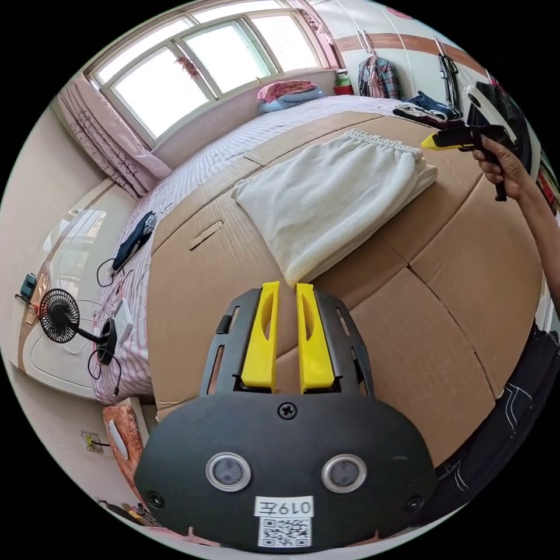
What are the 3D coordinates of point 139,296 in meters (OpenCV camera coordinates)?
(-0.549, 0.044, 0.488)

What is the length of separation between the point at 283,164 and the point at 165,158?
2.443 metres

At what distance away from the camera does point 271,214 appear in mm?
285

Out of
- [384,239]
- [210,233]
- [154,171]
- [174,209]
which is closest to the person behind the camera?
[384,239]

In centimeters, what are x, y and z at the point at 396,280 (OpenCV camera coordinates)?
(17.6, -0.7, 21.6)

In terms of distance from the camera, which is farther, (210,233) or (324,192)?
(210,233)

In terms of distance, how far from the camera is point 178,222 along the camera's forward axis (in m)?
0.567

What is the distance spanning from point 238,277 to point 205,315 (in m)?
0.105

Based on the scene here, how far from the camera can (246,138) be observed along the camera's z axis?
97.9 centimetres

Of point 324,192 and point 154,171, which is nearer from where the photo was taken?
point 324,192

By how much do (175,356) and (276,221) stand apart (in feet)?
1.148

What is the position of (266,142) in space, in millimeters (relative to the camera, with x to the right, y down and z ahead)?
(-77, -727, 652)

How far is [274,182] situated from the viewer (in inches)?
12.80

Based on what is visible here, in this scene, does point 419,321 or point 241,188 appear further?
point 241,188

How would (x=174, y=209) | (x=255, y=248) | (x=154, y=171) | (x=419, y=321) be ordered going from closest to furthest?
(x=419, y=321) < (x=255, y=248) < (x=174, y=209) < (x=154, y=171)

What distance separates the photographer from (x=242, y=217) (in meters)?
0.400

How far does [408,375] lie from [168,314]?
0.498m

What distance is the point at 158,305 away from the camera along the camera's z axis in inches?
15.38

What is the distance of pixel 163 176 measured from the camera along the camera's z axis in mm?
1579

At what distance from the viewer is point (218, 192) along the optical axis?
1.751 feet

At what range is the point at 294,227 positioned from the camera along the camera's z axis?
25.7 cm

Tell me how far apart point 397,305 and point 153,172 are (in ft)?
9.010

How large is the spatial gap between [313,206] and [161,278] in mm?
485
